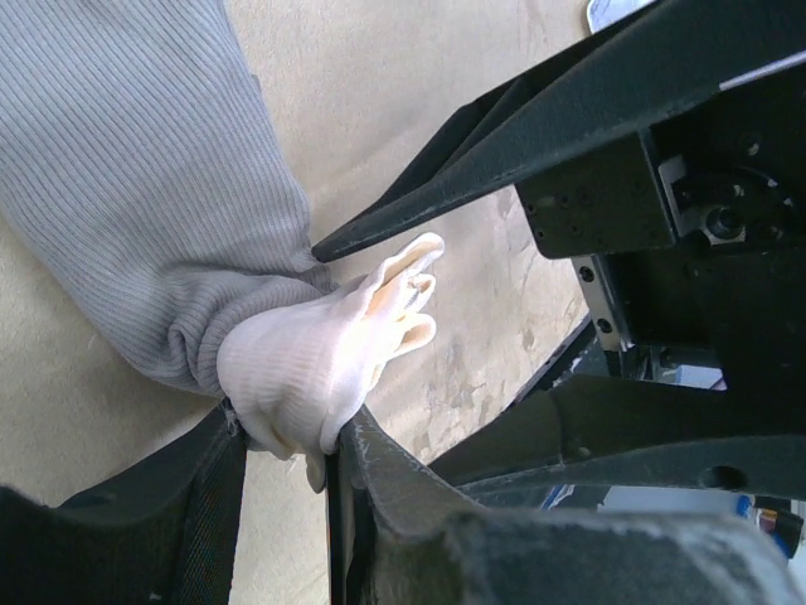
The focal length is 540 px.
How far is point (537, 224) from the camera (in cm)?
18.8
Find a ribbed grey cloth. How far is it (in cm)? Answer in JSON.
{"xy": [90, 97], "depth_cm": 12.2}
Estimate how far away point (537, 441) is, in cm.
16.0
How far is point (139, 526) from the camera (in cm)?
5.4
